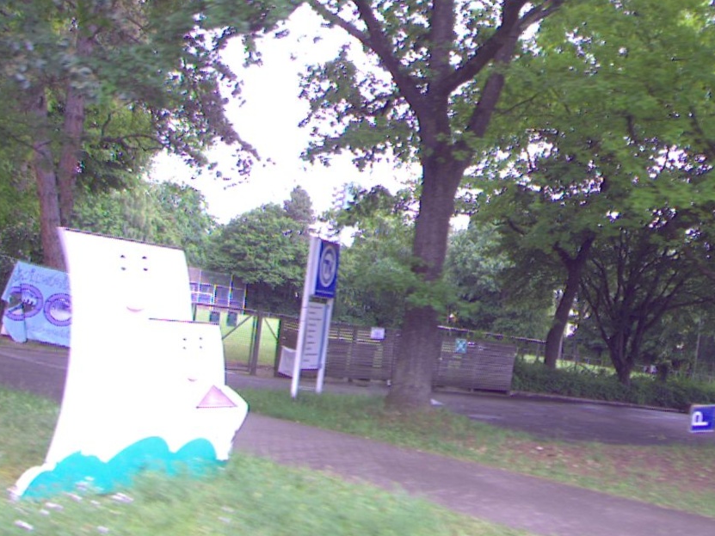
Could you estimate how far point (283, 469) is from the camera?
889cm

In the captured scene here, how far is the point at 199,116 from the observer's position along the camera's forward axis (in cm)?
2426

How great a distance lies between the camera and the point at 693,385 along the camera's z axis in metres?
32.4

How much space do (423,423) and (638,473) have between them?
3.83 m

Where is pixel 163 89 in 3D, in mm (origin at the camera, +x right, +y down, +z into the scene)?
(-2032, -1843, 10046)

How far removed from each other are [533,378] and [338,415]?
15.1 m

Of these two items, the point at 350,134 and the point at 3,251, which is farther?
the point at 3,251

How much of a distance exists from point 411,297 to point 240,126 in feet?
51.5

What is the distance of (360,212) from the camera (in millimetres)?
23121

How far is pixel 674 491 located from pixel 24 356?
44.9ft

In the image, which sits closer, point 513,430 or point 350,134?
point 350,134

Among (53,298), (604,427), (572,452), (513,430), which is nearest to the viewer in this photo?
(572,452)

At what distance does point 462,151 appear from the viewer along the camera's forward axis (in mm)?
15111

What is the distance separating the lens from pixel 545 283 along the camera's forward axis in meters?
31.7

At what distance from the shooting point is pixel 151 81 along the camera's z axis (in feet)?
33.1

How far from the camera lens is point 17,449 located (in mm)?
7766

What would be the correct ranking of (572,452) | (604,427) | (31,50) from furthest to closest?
(604,427) > (572,452) > (31,50)

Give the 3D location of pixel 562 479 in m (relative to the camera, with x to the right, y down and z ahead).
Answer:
(2.68, 2.67, 10.76)

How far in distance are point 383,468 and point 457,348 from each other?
53.8 ft

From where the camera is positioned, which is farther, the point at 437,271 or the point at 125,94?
the point at 437,271

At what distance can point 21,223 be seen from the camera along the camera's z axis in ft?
85.5

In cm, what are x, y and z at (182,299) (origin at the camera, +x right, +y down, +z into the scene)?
(-131, 25, 696)

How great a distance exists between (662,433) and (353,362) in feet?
30.1
